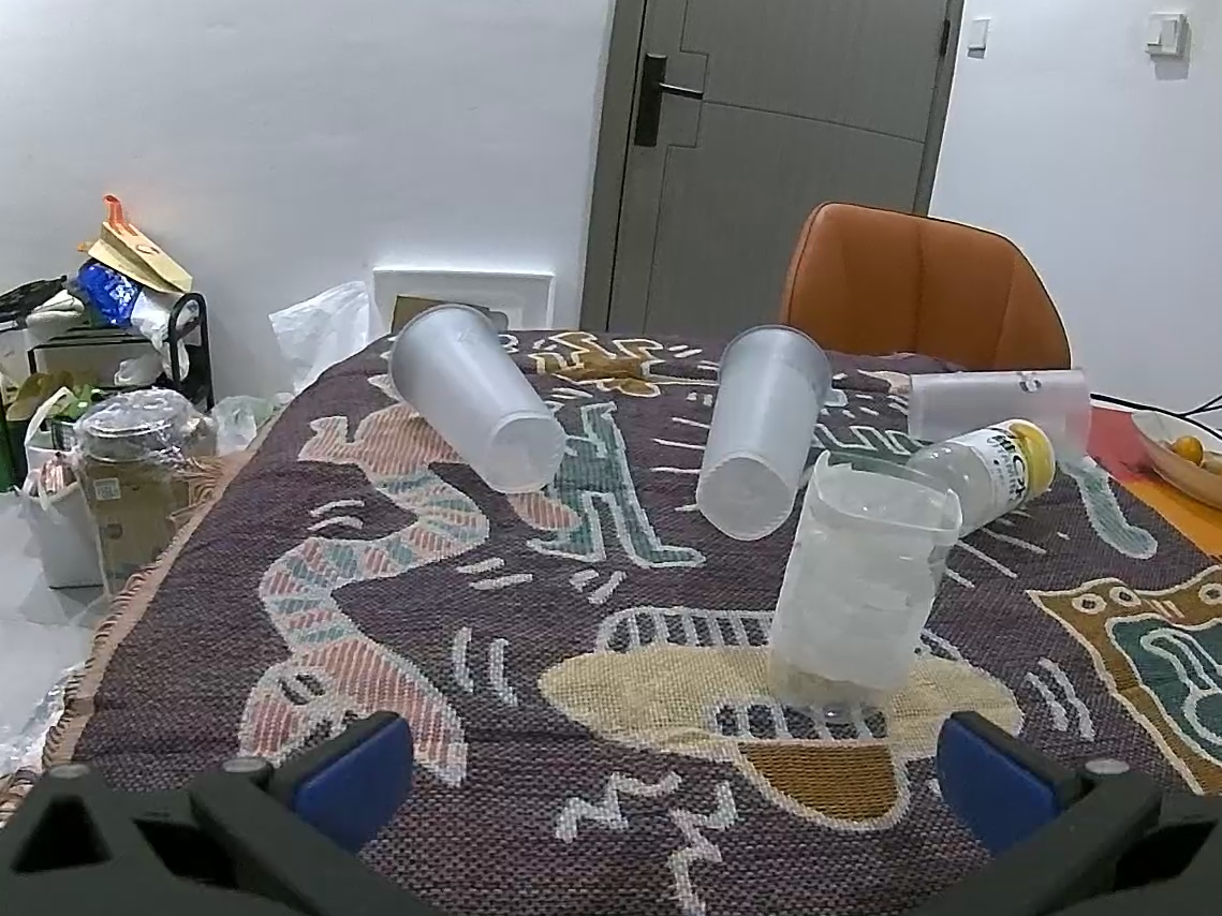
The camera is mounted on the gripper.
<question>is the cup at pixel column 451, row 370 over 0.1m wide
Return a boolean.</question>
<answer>false</answer>
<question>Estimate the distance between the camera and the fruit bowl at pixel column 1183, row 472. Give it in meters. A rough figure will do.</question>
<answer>approx. 0.66m</answer>
